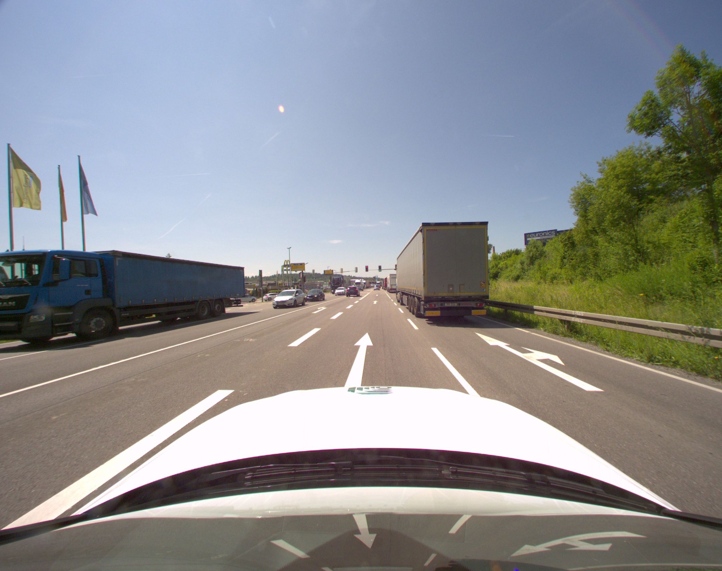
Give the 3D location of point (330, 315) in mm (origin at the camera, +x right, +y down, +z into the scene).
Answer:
(-1880, 1657, 14297)

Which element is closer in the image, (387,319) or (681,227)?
(387,319)

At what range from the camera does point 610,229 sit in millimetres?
21608

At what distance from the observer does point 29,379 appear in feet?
15.8

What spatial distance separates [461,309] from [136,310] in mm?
13313

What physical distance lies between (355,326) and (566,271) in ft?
87.0

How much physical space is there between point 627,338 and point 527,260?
39312 mm

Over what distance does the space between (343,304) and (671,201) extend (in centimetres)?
2619

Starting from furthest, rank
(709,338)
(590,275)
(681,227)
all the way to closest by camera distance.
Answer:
(590,275) → (681,227) → (709,338)

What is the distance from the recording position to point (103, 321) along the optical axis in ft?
31.2

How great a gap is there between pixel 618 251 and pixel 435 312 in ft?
53.9

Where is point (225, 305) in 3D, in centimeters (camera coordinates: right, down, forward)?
(-886, 137, 1704)

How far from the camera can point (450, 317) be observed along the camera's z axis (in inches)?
502

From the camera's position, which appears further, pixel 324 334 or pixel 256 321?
pixel 256 321

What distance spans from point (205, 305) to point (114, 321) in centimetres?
506

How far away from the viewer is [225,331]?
9.56m

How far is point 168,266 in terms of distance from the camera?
1247cm

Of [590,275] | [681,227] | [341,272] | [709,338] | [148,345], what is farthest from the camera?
[341,272]

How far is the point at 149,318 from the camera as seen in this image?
11.4m

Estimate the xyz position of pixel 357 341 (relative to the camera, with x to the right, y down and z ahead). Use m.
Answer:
(-0.24, 1.57, 7.48)

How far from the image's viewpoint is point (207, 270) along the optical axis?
15365 mm

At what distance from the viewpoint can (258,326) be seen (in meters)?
10.4

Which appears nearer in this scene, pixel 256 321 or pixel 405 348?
pixel 405 348
